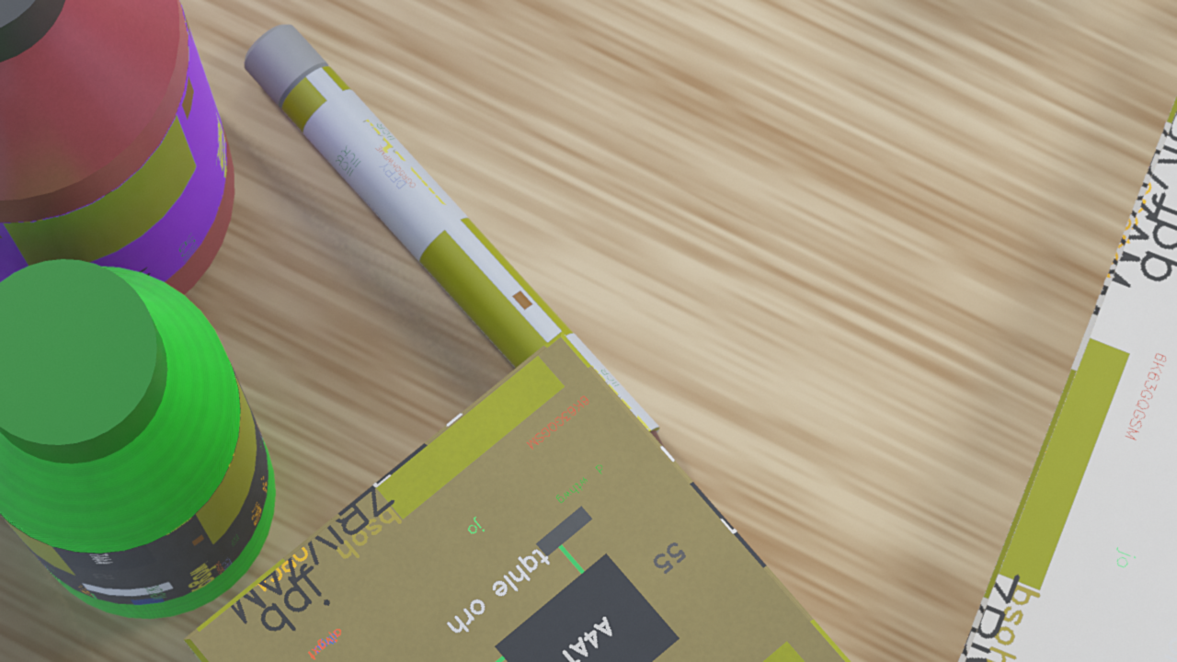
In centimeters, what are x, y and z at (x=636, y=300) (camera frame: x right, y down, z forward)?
(0.9, -0.6, 60.1)

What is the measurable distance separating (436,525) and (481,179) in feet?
0.521

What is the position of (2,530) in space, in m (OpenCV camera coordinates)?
(-0.110, 0.037, 0.589)

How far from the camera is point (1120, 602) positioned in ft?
1.843

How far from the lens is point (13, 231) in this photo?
0.533m

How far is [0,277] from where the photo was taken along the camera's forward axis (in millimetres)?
564

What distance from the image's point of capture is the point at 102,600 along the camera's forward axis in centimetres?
57.2

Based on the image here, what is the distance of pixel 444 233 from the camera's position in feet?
1.940

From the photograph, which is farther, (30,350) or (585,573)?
(30,350)

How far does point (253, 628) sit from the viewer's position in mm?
456

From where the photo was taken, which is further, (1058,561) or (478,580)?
(1058,561)

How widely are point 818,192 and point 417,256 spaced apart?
7.9 centimetres

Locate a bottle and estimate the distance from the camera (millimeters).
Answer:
(126, 440), 496 millimeters

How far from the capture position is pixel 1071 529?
565 mm

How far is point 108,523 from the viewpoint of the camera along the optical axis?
0.511 meters

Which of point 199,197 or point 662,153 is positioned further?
point 662,153

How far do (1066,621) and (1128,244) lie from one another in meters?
0.072

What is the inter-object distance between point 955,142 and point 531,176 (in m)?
0.083
